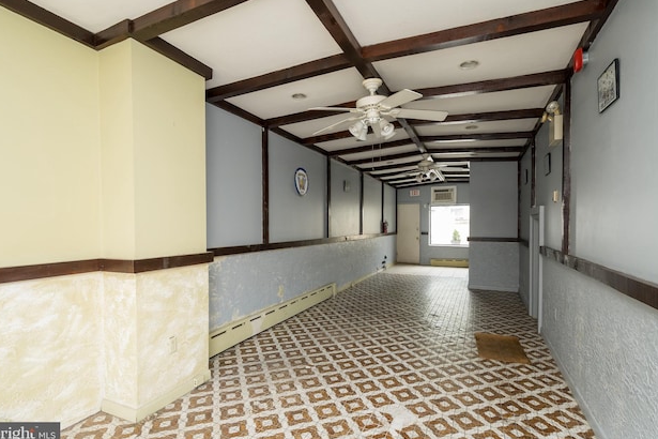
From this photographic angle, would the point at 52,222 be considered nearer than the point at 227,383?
Yes

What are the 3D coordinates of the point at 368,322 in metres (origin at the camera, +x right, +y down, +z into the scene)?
(0.58, 1.52, 4.84)

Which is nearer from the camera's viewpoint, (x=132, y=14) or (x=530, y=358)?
(x=132, y=14)

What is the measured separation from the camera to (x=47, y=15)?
224 centimetres

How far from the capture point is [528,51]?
9.38 ft

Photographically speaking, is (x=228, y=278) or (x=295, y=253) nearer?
(x=228, y=278)

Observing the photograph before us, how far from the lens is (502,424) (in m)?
2.39

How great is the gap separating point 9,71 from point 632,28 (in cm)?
379

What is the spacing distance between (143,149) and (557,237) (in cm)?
411

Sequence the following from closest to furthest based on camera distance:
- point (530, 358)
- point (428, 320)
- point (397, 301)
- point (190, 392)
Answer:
point (190, 392), point (530, 358), point (428, 320), point (397, 301)

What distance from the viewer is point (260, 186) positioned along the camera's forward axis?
4609 millimetres

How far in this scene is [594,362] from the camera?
93.9 inches

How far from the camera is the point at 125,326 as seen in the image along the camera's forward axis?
97.5 inches

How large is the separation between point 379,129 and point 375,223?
21.5 ft

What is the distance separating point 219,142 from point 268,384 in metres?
2.68

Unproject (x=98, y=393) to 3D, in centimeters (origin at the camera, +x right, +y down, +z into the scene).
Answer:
(-181, 136, 257)

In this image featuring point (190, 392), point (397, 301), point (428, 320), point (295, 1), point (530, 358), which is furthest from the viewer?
point (397, 301)

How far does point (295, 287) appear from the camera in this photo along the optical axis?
538 cm

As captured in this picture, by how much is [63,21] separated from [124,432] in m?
2.95

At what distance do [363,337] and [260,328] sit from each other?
4.54 ft

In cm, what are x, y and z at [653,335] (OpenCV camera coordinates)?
(158, 57, 161)

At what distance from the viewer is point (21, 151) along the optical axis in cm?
215

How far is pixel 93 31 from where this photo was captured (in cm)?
251
